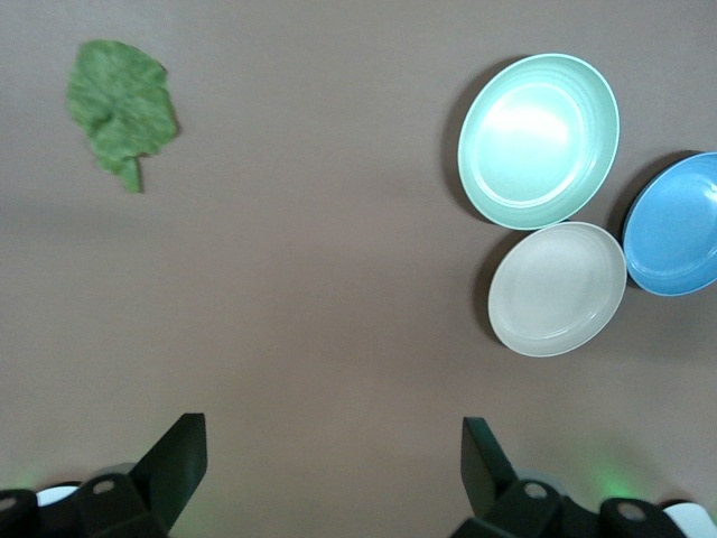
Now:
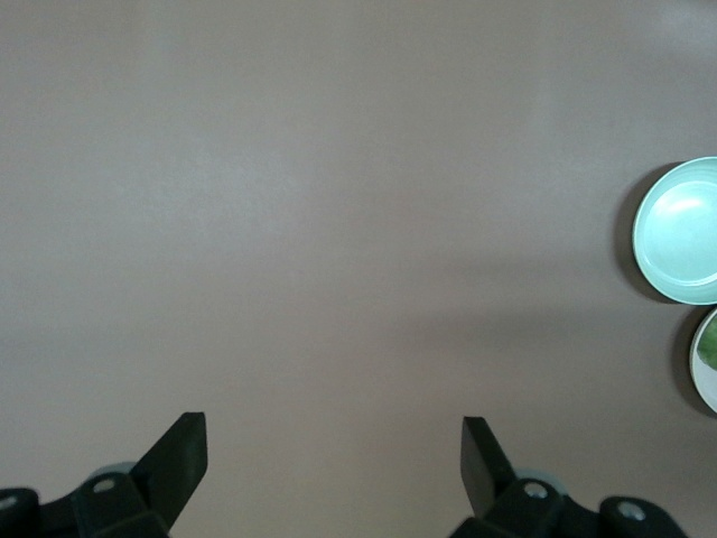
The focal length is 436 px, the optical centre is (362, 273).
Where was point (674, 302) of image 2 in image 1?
[493, 224]
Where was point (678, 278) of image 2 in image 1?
[502, 196]
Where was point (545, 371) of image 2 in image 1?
[338, 277]
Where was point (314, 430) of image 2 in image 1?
[51, 306]
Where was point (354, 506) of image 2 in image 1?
[104, 393]
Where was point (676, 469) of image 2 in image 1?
[454, 390]
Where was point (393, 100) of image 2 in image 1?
out of view
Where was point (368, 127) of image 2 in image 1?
out of view
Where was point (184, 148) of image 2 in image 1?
out of view
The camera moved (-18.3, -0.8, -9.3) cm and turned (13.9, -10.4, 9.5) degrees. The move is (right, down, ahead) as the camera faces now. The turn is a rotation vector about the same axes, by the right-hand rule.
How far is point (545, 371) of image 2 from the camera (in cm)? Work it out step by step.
Match in image 1: (338, 277)
Lens distortion: small
Without the rotation = (338, 277) rotated by (-13.9, 10.4, -9.5) degrees = (428, 383)
Parallax in x = 428 - 545 = -117 px
Pixels from centre = 428 - 362 = 66 px
Depth = (focal length × move right - pixels from centre × move ahead) / parallax = (436 × (-18.3) - 66 × (-9.3)) / (-117) = (-7978.8 - (-613.8)) / (-117) = -7365 / (-117) = 62.9 cm
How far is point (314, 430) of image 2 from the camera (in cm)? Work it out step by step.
Match in image 1: (51, 306)
Lens distortion: small
Without the rotation = (51, 306) rotated by (-13.9, 10.4, -9.5) degrees = (161, 451)
Parallax in x = 161 - 314 = -153 px
Pixels from centre = 161 - 362 = -201 px
Depth = (focal length × move right - pixels from centre × move ahead) / parallax = (436 × (-18.3) - (-201) × (-9.3)) / (-153) = (-7978.8 - 1869.3) / (-153) = -9848.1 / (-153) = 64.4 cm
